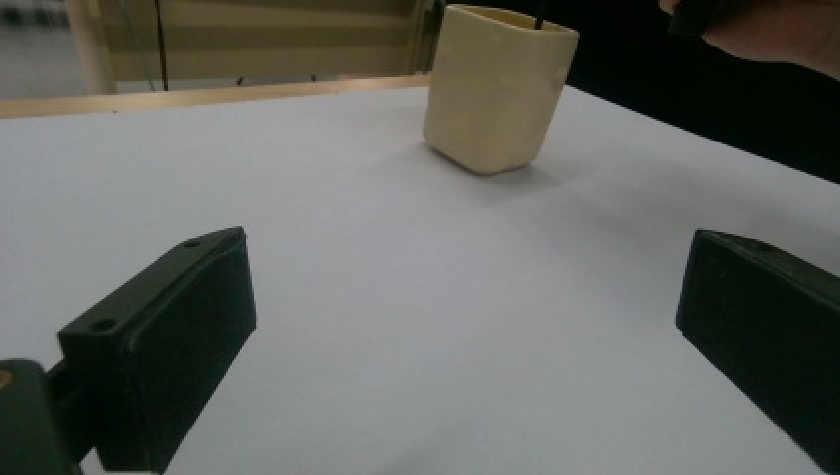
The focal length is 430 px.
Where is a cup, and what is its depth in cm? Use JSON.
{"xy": [502, 62], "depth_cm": 29.1}
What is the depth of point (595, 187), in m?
0.37
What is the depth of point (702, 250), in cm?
8.8
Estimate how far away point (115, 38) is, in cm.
124.2
